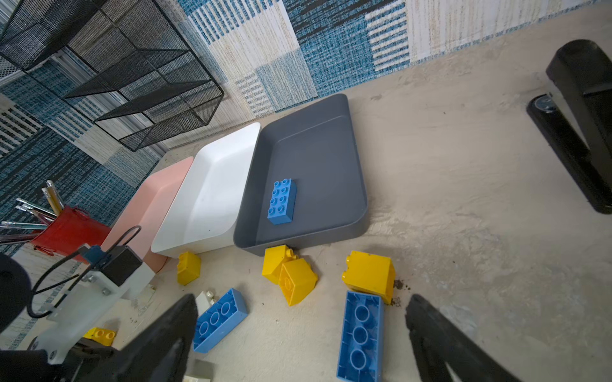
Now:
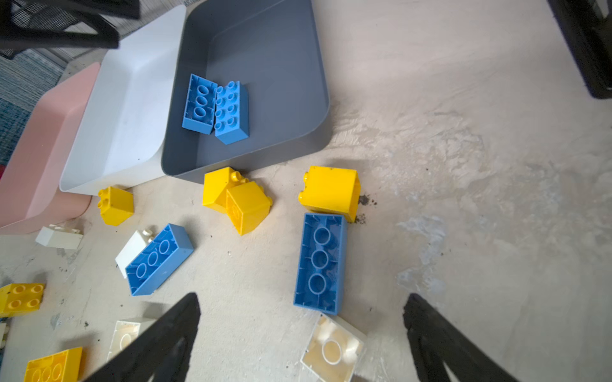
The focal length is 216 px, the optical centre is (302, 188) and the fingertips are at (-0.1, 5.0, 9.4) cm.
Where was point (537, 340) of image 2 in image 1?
out of view
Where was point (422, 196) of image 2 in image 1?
[451, 286]
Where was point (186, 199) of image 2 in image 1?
[245, 268]
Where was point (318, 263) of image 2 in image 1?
[358, 340]
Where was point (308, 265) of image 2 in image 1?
[349, 341]
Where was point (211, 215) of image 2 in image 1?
[264, 284]
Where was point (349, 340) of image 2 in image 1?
out of view
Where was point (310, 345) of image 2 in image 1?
out of view
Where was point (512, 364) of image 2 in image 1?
out of view
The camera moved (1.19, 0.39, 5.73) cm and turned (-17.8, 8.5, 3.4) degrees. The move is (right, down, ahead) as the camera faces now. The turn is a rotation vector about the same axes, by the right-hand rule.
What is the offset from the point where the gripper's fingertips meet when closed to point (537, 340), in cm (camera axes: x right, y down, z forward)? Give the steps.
Match in image 1: out of view, so can't triangulate
Depth ≈ 12.3 cm
Right of the camera ≈ 13.5 cm
Down from the camera ≈ 8.2 cm
Offset = (right, down, depth) − fingertips = (13.5, 8.2, 12.3) − (-0.1, 5.0, 9.4) = (13.6, 3.2, 2.9) cm
Between the fingers? no
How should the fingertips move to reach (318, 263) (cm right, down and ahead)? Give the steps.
Match in image 1: (358, 340)
Lens distortion: small, but non-square pixels can throw off triangulation
Depth ≈ 16.4 cm
Right of the camera ≈ 1.2 cm
Down from the camera ≈ 5.4 cm
Offset = (right, down, depth) − fingertips = (1.2, 5.4, 16.4) − (-0.1, 5.0, 9.4) = (1.3, 0.4, 7.0) cm
Between the fingers? no
